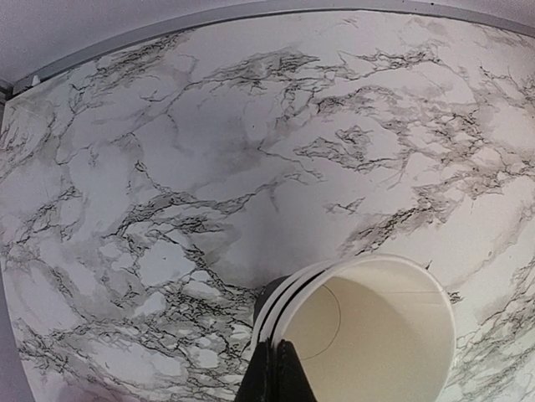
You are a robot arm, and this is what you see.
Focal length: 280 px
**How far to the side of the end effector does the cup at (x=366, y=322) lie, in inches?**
2 right

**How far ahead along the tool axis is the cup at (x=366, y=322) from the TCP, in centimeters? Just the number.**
4

